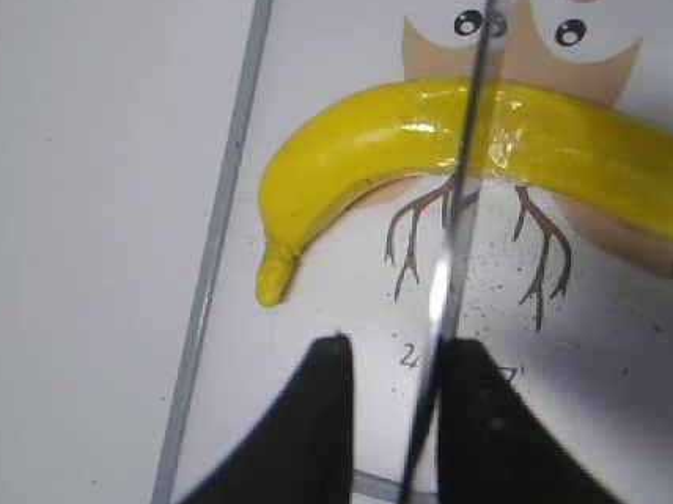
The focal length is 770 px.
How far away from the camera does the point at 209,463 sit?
0.315 meters

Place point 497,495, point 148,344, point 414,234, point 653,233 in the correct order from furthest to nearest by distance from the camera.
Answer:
point 148,344 > point 414,234 > point 653,233 > point 497,495

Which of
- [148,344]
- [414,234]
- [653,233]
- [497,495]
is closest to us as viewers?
[497,495]

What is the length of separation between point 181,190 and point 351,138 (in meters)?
0.096

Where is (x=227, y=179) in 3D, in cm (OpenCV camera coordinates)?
(-4.5, -3.0, 31.7)

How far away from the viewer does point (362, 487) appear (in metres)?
0.295

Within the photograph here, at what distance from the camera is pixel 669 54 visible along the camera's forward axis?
0.261m

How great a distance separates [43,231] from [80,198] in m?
0.023

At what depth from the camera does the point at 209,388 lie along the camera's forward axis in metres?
0.316

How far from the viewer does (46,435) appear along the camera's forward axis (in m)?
0.347

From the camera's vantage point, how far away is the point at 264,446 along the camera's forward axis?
0.088 metres

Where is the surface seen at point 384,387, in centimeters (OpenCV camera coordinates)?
(1.8, 5.0, 29.2)

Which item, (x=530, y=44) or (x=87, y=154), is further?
(x=87, y=154)

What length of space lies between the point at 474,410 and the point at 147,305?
25.6cm

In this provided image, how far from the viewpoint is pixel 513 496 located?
0.254ft

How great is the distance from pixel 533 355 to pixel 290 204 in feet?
0.335

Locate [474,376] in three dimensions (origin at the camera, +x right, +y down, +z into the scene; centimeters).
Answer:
(1.8, 1.7, 10.4)

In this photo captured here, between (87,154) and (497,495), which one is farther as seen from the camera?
(87,154)

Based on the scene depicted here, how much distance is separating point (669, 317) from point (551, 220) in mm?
51

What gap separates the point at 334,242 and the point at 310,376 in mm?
195

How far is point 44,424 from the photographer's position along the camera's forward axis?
1.141 feet

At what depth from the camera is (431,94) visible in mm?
255
